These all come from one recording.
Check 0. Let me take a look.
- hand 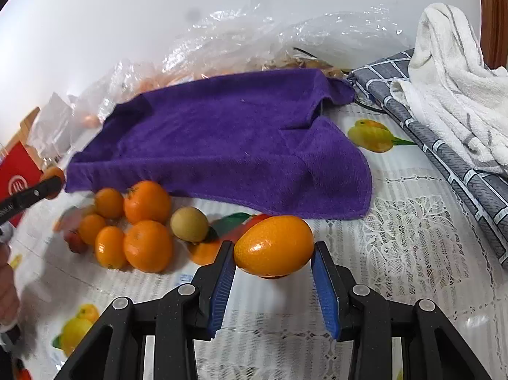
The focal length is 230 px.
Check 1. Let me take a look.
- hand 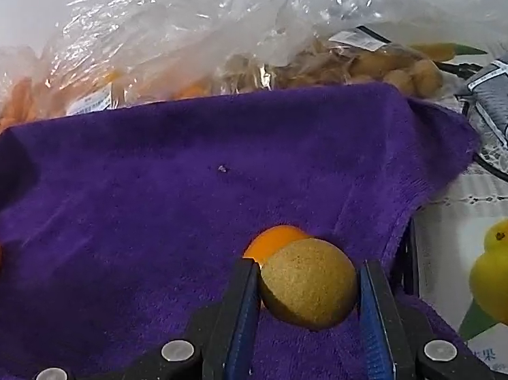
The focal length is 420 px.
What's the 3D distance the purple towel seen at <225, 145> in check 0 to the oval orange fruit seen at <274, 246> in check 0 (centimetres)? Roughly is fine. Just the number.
16
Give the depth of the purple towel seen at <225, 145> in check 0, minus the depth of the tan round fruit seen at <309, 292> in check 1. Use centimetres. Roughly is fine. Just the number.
13
